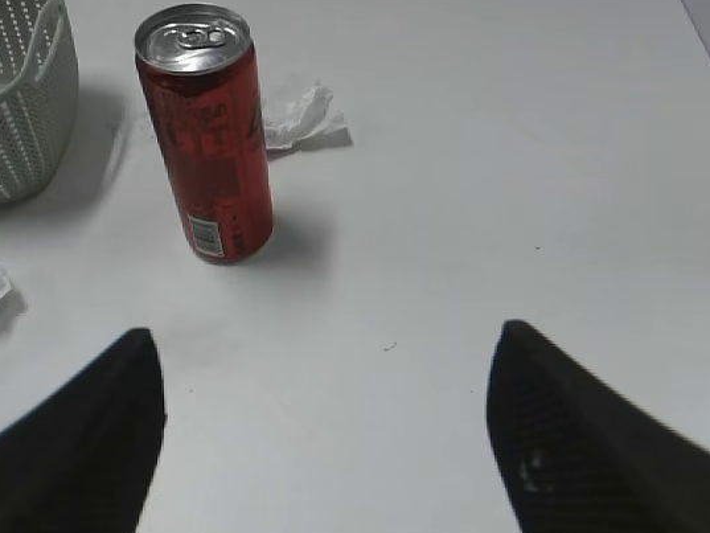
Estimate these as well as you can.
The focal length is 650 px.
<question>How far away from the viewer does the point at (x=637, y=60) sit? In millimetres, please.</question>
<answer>512 millimetres</answer>
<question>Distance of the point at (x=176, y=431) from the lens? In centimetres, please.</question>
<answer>33 centimetres</answer>
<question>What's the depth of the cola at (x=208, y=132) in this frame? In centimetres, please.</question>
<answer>31 centimetres</answer>
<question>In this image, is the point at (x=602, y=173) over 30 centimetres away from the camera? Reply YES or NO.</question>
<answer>YES</answer>
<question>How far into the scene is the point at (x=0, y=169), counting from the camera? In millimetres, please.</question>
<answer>380 millimetres</answer>
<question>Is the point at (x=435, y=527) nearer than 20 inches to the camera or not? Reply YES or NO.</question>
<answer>YES</answer>
